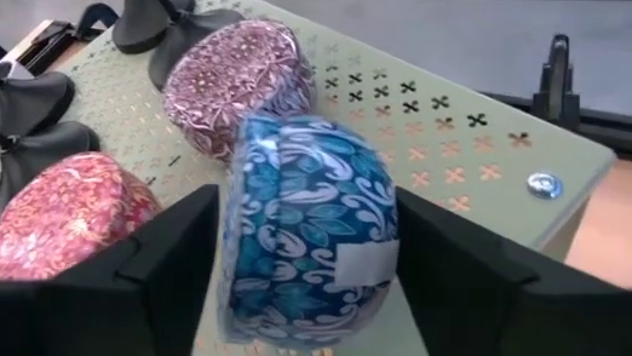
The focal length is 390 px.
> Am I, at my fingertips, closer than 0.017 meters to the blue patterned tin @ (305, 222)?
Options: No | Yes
No
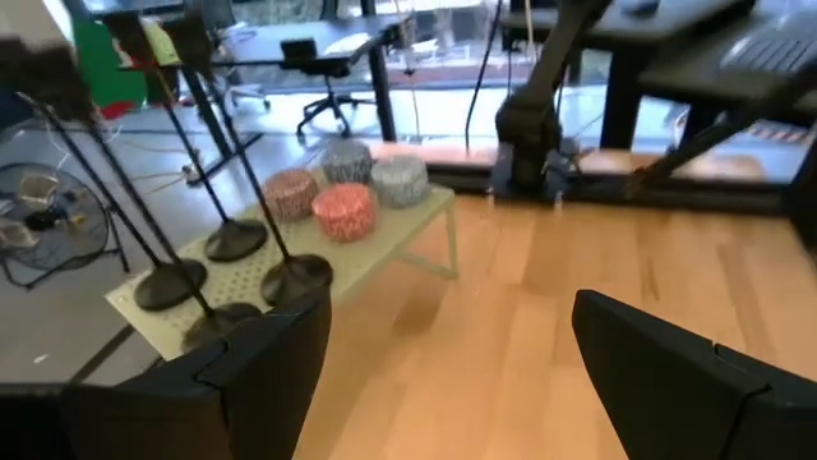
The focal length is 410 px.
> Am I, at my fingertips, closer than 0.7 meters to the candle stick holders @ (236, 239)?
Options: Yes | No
Yes
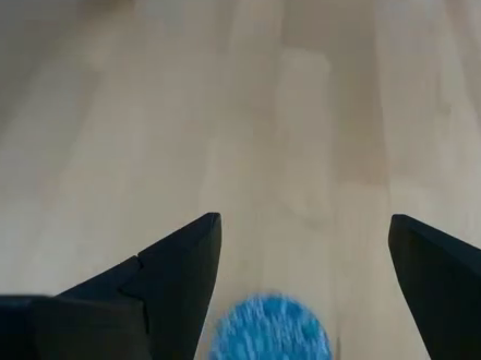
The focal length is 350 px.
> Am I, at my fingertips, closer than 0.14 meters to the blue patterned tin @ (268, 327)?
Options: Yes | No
Yes
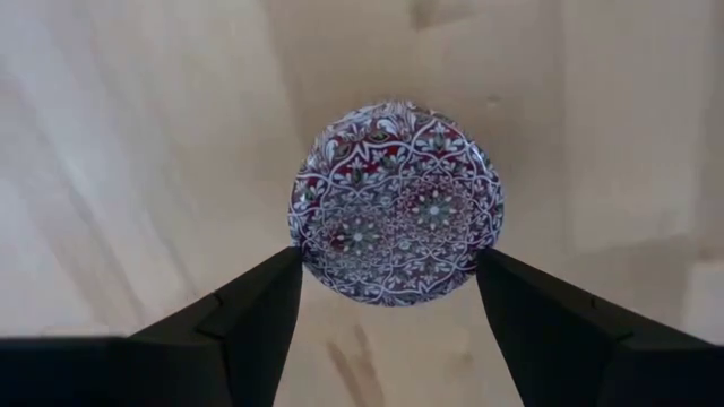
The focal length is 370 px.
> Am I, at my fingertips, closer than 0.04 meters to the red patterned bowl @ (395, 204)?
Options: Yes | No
Yes
